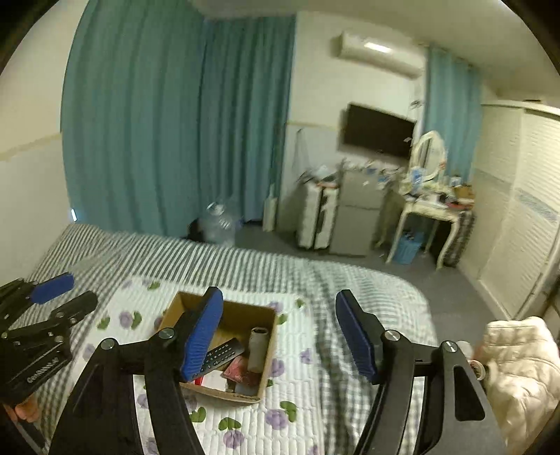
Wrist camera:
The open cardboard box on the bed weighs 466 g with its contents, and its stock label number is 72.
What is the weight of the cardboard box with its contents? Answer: The box weighs 466 g with its contents.
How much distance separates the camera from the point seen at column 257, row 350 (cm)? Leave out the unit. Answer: 40
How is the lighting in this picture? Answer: The room is lit fairly evenly, with no harsh shadows.
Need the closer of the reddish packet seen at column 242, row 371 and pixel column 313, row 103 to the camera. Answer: reddish packet seen at column 242, row 371
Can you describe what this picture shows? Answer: Black robot grippers with blue tips reach over a bed where an open cardboard box of small items sits on a floral cloth, with teal curtains, a television and a dressing table in the room behind.
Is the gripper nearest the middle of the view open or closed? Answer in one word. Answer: Open
